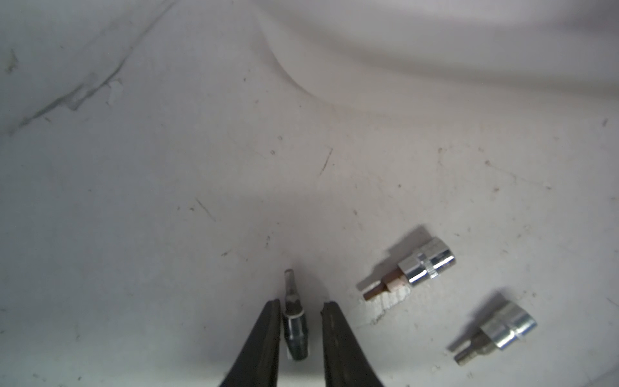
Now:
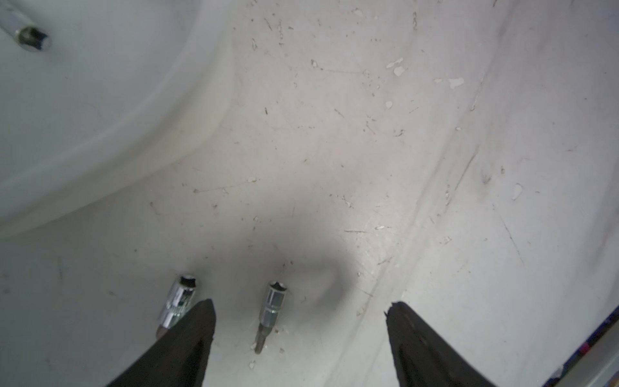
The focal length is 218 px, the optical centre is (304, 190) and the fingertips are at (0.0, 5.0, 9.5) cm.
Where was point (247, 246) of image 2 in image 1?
[501, 249]
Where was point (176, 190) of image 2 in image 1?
[469, 151]
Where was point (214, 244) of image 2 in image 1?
[471, 227]
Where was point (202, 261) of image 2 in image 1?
[451, 236]
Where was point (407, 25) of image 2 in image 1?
out of view
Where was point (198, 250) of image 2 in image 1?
[453, 223]
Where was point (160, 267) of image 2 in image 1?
[410, 217]
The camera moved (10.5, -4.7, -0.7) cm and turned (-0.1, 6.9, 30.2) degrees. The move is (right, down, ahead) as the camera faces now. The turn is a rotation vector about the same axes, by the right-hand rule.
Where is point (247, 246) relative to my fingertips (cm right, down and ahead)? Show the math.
In image 1: (501, 249)
Lens distortion: small
Corrected for the turn = (501, 249) rotated by (0.1, -6.9, -30.2) degrees = (461, 152)
Disparity in x = 461 - 247 = 214 px
Pixels from centre = 461 - 304 = 157 px
Depth = (focal length × move right - pixels from centre × move ahead) / disparity = (218 × 10.5 - 157 × (-0.7)) / 214 = (2289 - (-109.9)) / 214 = 2398.9 / 214 = 11.2 cm
Right of the camera ≈ -3.0 cm
Down from the camera ≈ 2.7 cm
From the fingertips = (right, down, depth) - fingertips = (-3.0, 2.7, 11.2) - (0.0, 5.0, 9.5) = (-3.0, -2.3, 1.7) cm
Would the fingertips close on that exact spot? no
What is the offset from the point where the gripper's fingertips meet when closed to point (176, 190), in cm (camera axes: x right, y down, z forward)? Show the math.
In image 1: (469, 151)
Lens distortion: small
Corrected for the turn = (469, 151) rotated by (0.1, -6.9, -30.2) degrees = (394, 87)
Disparity in x = 394 - 176 = 218 px
Pixels from centre = 394 - 304 = 90 px
Depth = (focal length × move right - pixels from centre × move ahead) / disparity = (218 × 10.5 - 90 × (-0.7)) / 218 = (2289 - (-63)) / 218 = 2352 / 218 = 10.8 cm
Right of the camera = (x - centre x) × depth / focal length = (176 - 304) × 10.8 / 218 = -6.3 cm
Down from the camera = (y - centre y) × depth / focal length = (190 - 190) × 10.8 / 218 = 0.0 cm
From the fingertips = (right, down, depth) - fingertips = (-6.3, 0.0, 10.8) - (0.0, 5.0, 9.5) = (-6.3, -5.0, 1.3) cm
Would the fingertips close on that exact spot? no
